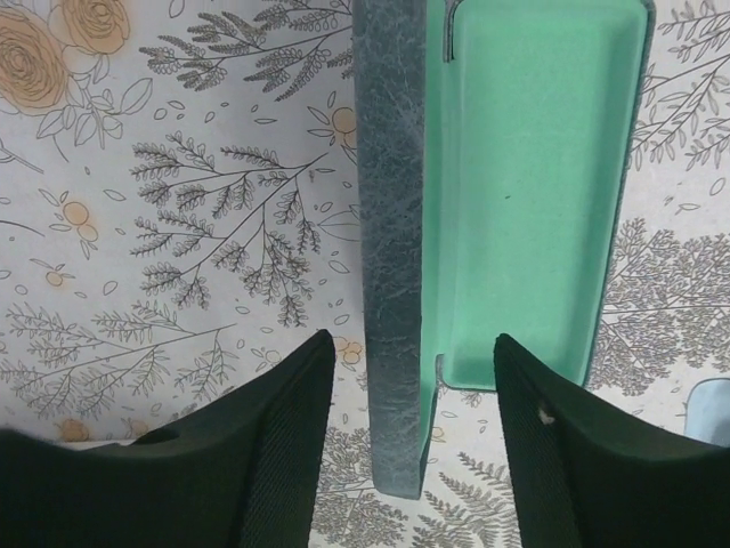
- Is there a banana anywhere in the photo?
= No, there is no banana in the photo.
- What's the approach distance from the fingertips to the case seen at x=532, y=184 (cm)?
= 7.6
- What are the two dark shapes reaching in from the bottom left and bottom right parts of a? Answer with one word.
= Gripper
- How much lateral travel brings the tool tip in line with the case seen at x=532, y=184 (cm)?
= right: 4.6
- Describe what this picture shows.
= A green plastic object with a long dark grey side lies on a white surface printed with leaves and orange flowers, with two black gripper fingers at the bottom and part of a pale blue object at the right edge.
